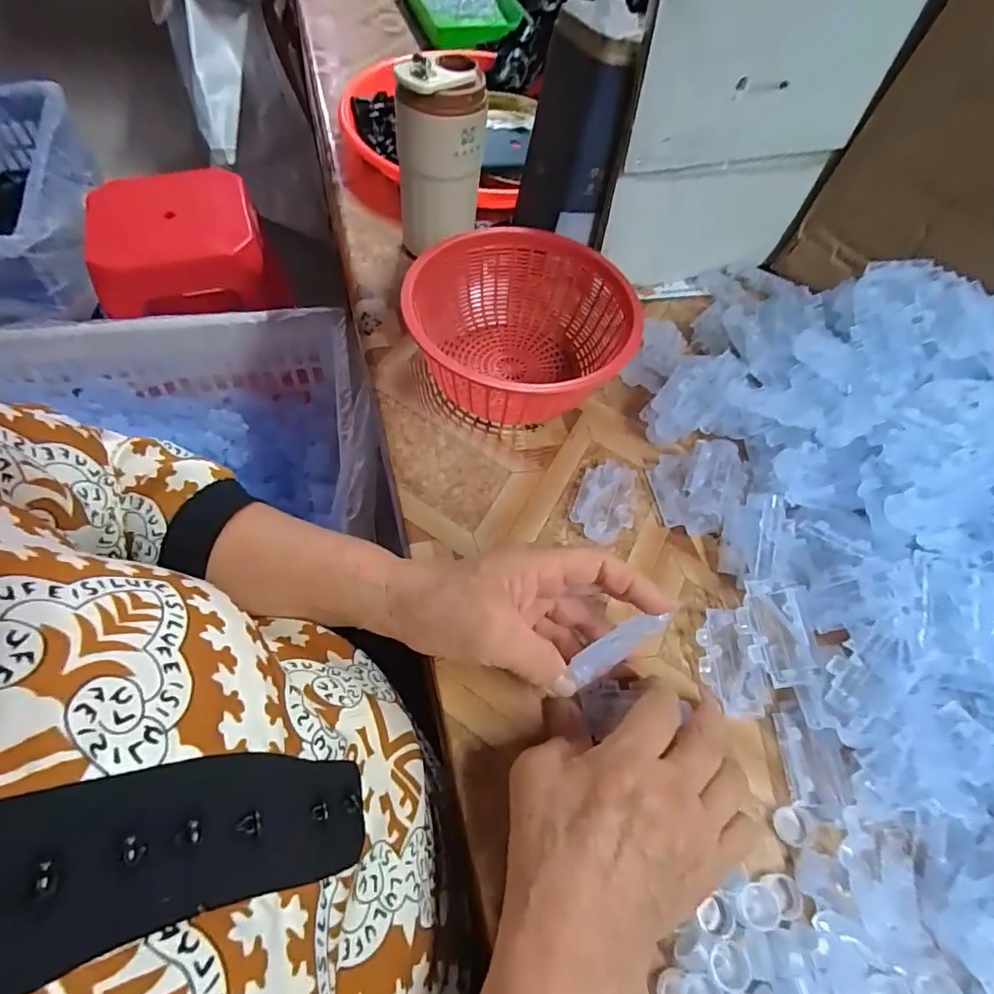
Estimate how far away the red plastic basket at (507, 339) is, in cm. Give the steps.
Endpoints: (402, 319), (642, 319)
Real size ≈ 20.1 cm
Apparent size = 642 - 402 = 240 px
Focal length ≈ 530 px
Depth = focal length * real size / apparent size = 530 * 20.1 / 240 = 44.4 cm
